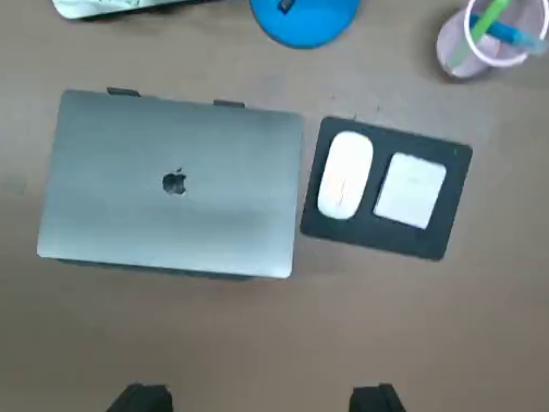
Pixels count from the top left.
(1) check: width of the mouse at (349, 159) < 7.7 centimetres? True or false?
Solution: true
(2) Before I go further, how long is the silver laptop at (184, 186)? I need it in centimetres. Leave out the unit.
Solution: 30.3
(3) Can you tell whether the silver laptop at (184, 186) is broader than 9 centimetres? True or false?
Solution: true
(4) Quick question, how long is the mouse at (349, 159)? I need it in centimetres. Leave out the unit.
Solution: 11.4
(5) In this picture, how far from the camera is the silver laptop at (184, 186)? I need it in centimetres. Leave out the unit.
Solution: 51.6
